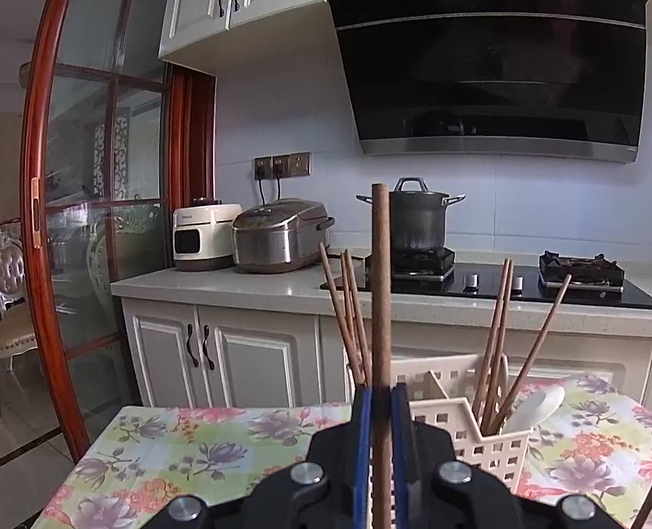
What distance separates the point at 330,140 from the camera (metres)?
1.439 metres

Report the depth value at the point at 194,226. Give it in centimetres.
129.3 centimetres

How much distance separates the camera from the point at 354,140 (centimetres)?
139.6 centimetres

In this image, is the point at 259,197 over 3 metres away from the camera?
No

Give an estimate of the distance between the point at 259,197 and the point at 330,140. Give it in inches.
15.0 inches

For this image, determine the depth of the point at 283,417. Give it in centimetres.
52.9 centimetres

